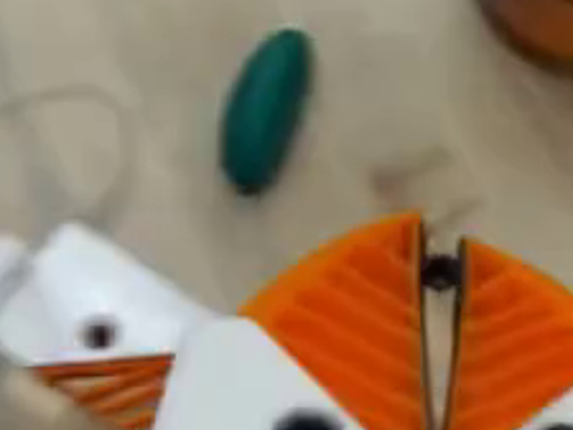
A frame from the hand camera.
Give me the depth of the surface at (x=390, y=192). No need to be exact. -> About 48 centimetres from the camera.
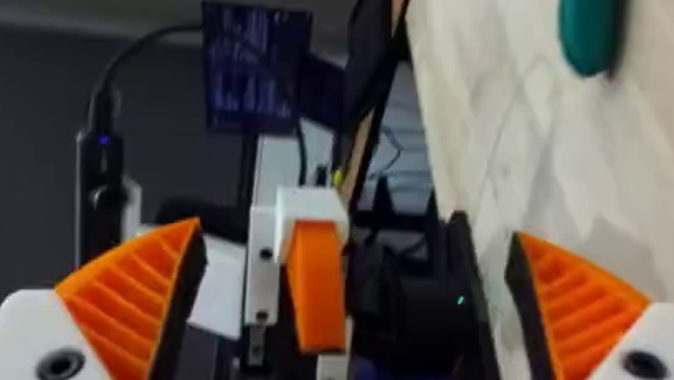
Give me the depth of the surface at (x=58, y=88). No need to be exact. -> About 235 centimetres from the camera.
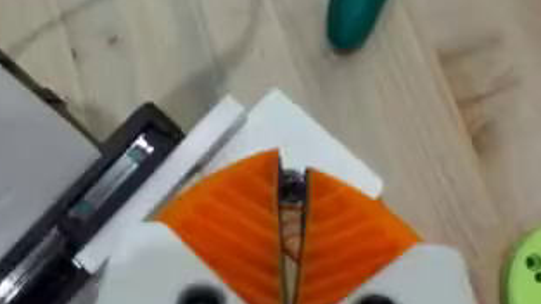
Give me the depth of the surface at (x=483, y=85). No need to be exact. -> About 41 centimetres from the camera.
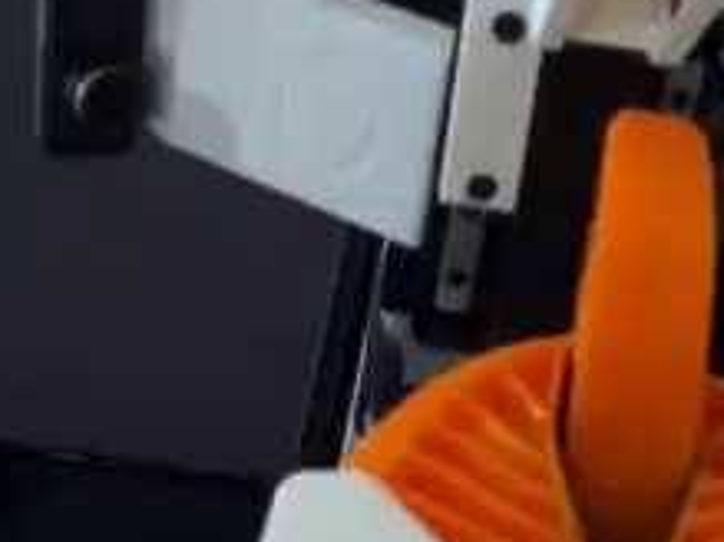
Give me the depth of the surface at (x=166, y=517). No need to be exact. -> About 184 centimetres from the camera.
